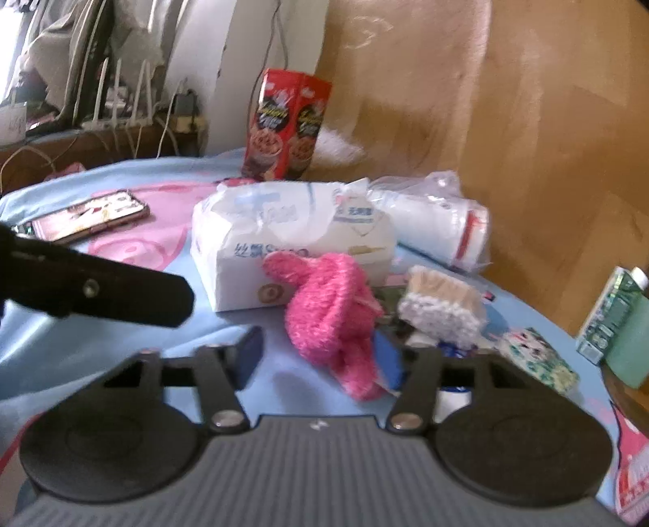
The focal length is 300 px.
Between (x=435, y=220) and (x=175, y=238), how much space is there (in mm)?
272

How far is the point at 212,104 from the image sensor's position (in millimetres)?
577

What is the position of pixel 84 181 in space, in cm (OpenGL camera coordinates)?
(-32.4, 10.7, -31.8)

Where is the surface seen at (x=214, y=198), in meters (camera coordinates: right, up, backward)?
(-0.065, 0.038, -0.182)

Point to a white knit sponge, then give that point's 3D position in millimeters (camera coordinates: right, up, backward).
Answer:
(442, 308), at (80, -32, -177)

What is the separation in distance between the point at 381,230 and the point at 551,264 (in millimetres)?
288

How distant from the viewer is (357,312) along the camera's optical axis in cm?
15.4

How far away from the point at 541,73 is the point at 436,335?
1.265 feet

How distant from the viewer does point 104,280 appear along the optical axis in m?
0.063

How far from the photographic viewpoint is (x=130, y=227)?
24.9 cm

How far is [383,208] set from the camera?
13.82 inches

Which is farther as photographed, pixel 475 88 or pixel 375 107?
pixel 375 107

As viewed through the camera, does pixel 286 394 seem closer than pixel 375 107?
Yes

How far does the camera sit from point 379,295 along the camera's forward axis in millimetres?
225

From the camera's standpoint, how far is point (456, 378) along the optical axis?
8.0 centimetres

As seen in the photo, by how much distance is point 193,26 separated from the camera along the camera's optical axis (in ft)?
1.941

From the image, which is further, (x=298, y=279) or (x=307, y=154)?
(x=307, y=154)

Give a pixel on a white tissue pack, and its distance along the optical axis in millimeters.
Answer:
(284, 238), 186 millimeters

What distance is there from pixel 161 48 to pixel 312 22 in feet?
1.788

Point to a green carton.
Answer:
(608, 316)
